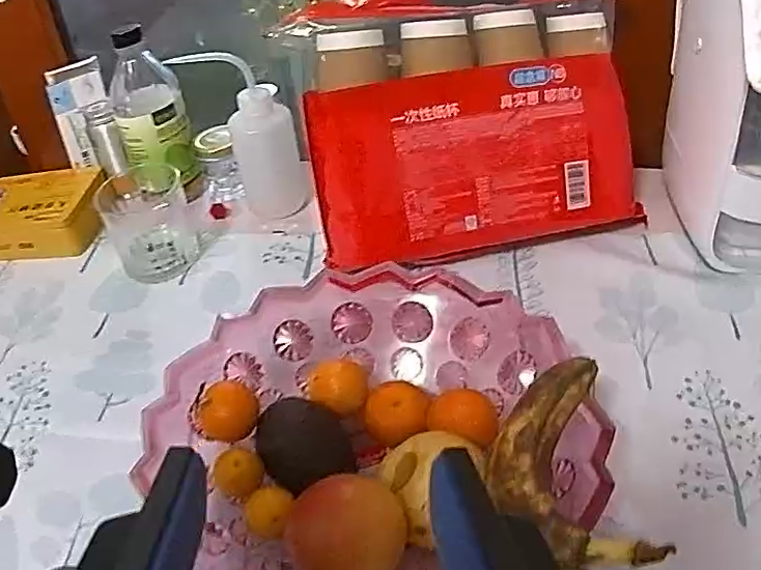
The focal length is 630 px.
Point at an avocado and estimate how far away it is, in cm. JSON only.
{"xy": [305, 443], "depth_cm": 36.7}
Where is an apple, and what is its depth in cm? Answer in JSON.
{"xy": [348, 534], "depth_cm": 30.1}
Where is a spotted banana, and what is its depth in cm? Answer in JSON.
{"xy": [538, 451], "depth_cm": 31.6}
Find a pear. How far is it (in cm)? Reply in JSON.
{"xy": [409, 466], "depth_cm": 34.1}
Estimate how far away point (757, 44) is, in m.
0.321
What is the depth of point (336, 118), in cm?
47.6
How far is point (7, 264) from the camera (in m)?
0.647
